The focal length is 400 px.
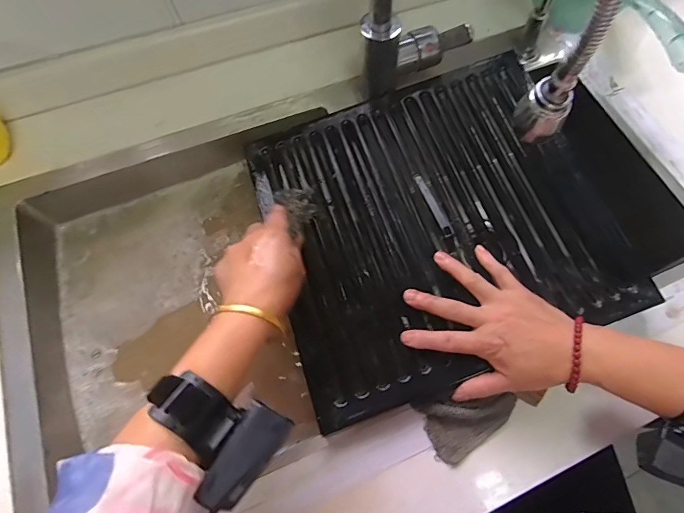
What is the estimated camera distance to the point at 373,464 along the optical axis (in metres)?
0.357

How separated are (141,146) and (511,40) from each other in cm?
50.7

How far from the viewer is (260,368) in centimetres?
45.4

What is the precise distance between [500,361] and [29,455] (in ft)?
1.373

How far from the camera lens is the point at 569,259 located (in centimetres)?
38.2

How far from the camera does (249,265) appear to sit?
0.350m

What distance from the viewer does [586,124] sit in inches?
20.13

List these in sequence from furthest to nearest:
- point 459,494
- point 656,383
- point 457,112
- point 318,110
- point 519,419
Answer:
point 318,110 → point 457,112 → point 519,419 → point 459,494 → point 656,383

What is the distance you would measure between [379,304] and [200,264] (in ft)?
0.777

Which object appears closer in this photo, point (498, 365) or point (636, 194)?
point (498, 365)

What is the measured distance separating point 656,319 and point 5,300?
0.657m

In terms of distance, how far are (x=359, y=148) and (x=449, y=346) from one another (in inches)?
9.70

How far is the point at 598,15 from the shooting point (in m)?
0.216

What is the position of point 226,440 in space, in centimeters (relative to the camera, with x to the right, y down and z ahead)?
(-7.8, 12.7, 28.9)

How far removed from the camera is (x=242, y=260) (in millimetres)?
359

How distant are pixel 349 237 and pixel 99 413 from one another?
31.7cm

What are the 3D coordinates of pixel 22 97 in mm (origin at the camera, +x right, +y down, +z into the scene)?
(-359, -181, 500)

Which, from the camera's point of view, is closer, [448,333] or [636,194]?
[448,333]

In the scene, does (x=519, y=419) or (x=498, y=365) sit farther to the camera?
(x=519, y=419)

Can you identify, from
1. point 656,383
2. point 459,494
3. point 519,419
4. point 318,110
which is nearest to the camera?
point 656,383

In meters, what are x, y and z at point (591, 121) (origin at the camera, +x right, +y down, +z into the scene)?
(0.333, -0.180, 0.504)

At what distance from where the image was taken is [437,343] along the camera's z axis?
353 mm

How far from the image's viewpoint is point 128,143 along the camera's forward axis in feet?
1.747
